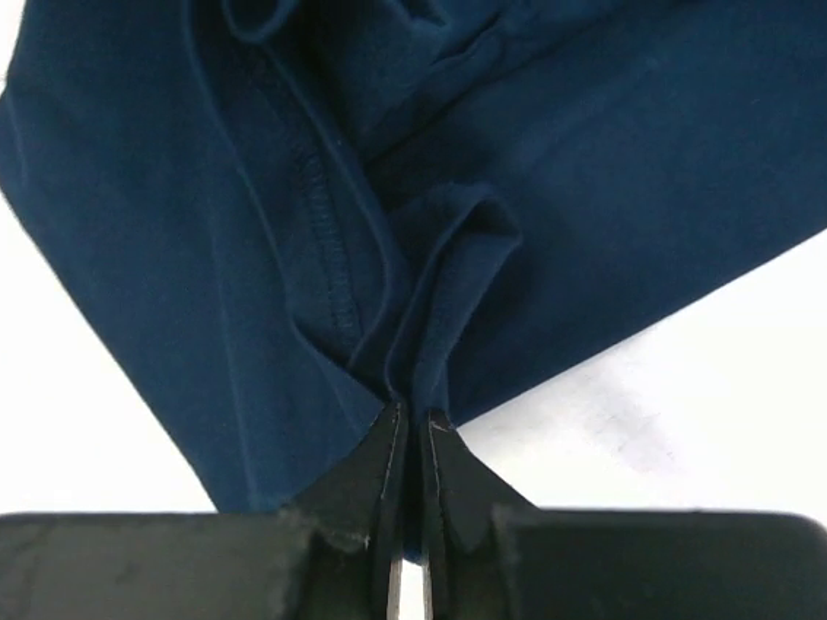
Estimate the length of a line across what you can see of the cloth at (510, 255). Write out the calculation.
Physical span ≈ 28.2 cm
Endpoints: (44, 255), (776, 255)
Apparent span = 776 − 44 = 732 px
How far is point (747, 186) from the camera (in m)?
0.201
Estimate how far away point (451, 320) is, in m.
0.147
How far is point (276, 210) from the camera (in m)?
0.190
